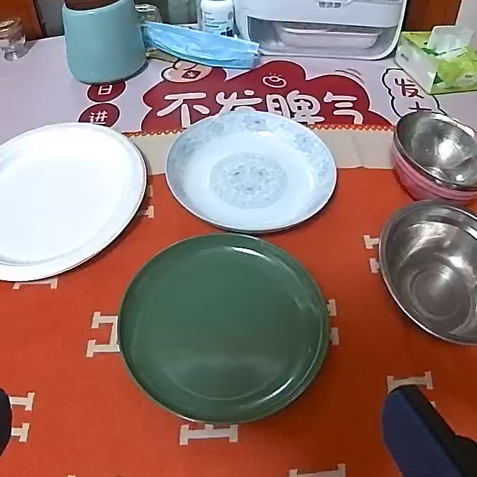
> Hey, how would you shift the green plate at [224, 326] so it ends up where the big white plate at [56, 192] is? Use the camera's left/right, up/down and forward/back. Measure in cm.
18.2 left, 13.4 up, 10.3 forward
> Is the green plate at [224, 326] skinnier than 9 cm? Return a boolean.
false
